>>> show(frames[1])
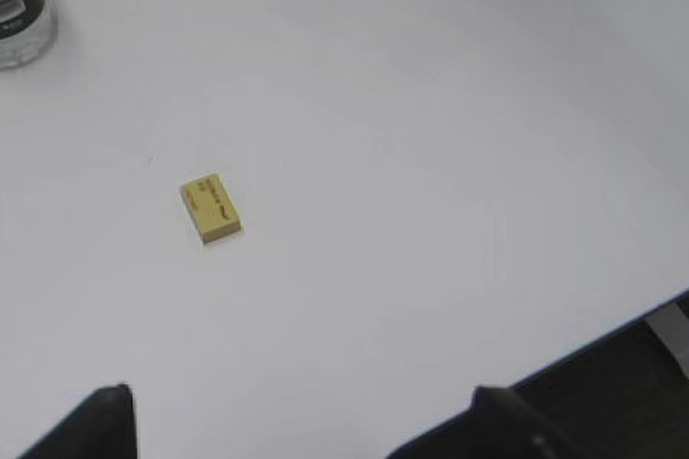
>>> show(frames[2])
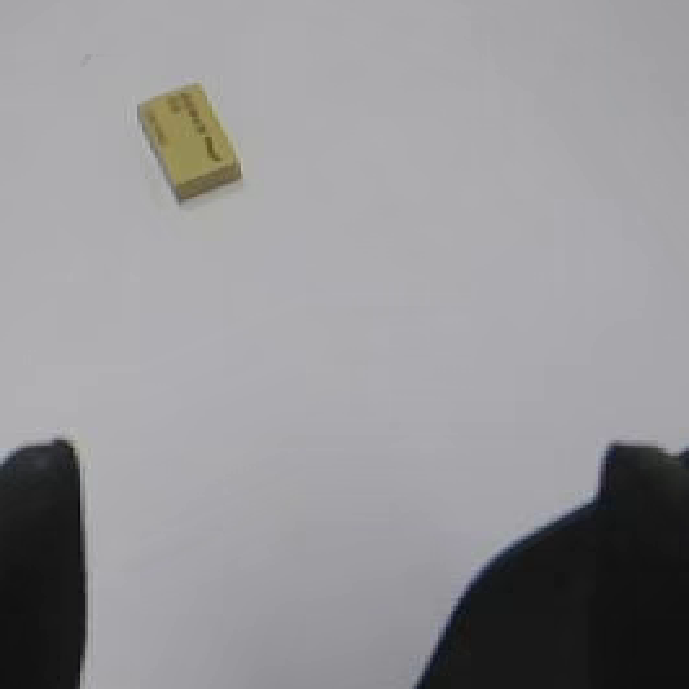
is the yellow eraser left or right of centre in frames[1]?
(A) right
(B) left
(B) left
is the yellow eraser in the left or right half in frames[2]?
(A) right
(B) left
(B) left
